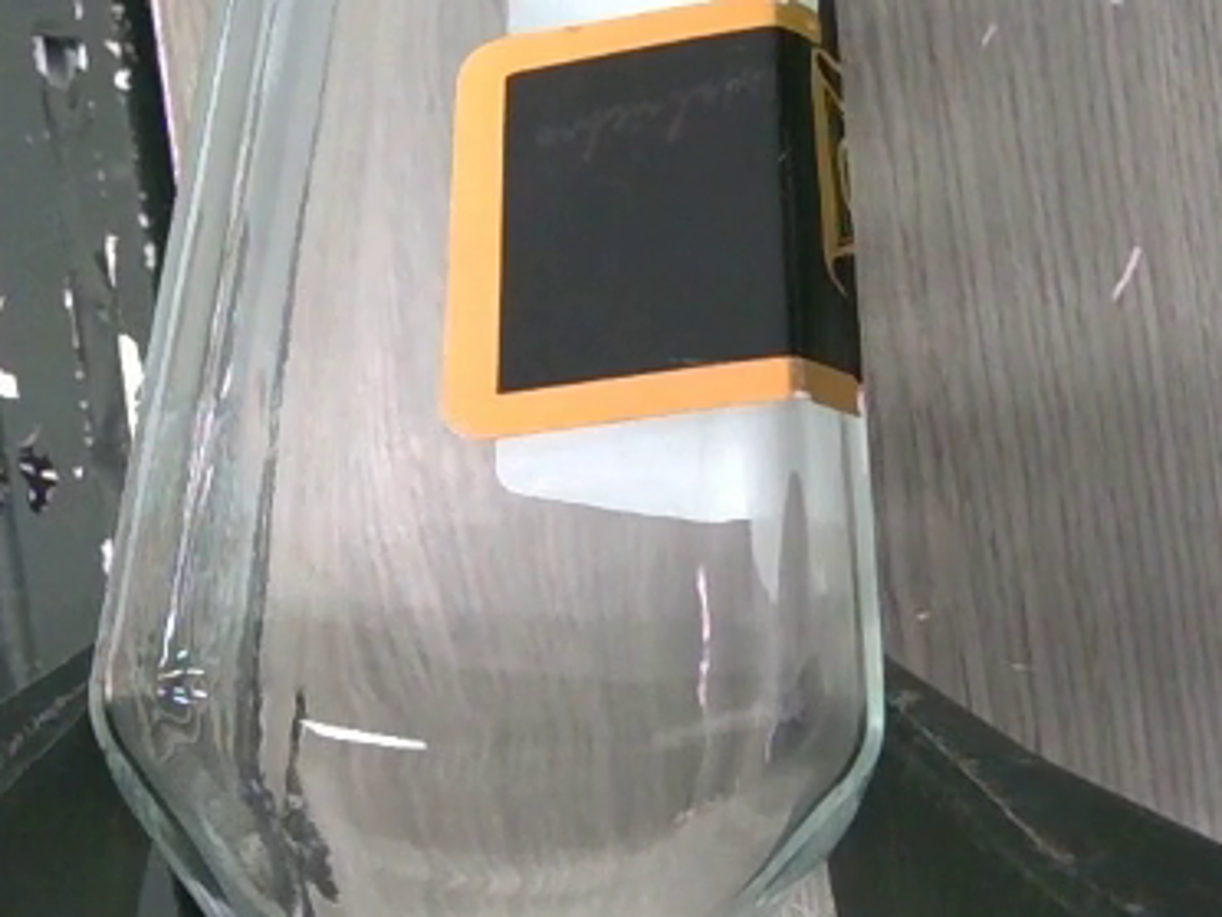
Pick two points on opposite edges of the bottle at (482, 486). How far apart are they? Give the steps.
Physical span ≈ 6.4 cm
Edges: (129, 486), (865, 486)
Apparent span = 865 - 129 = 736 px
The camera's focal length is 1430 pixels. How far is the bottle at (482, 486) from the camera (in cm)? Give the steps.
Distance from the camera = focal length × physical span / apparent span = 1430 × 6.4 / 736 = 12.4 cm
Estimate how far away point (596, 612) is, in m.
0.116
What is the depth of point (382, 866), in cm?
11.6
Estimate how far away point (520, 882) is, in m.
0.115
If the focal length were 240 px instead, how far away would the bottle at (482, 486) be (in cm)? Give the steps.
Distance from the camera = focal length × physical span / apparent span = 240 × 6.4 / 736 = 2.1 cm
